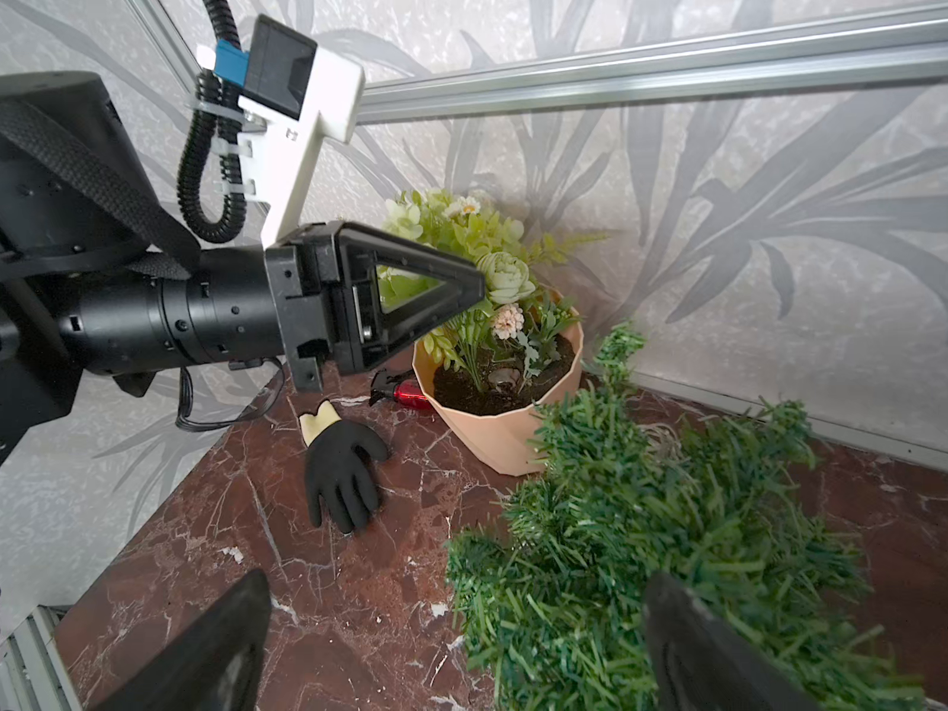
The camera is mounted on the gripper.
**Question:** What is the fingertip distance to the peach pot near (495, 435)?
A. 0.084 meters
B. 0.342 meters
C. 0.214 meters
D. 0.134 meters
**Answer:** B.

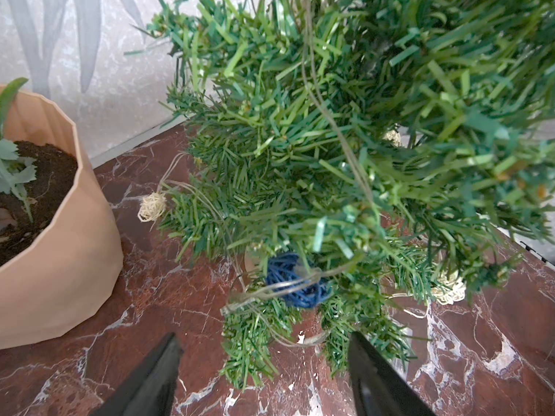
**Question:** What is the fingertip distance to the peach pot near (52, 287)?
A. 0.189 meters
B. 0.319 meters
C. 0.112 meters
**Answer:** A.

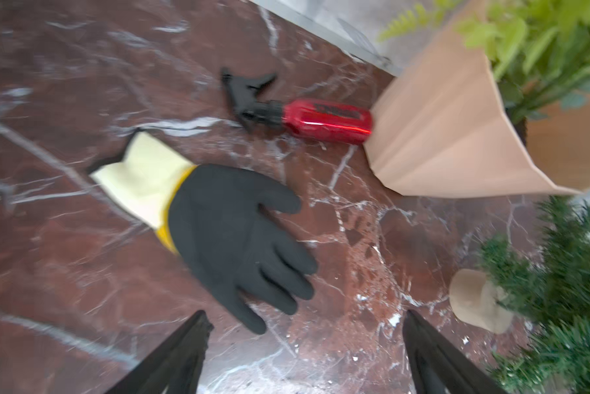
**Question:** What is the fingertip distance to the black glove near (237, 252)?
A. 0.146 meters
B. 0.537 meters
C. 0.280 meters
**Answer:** A.

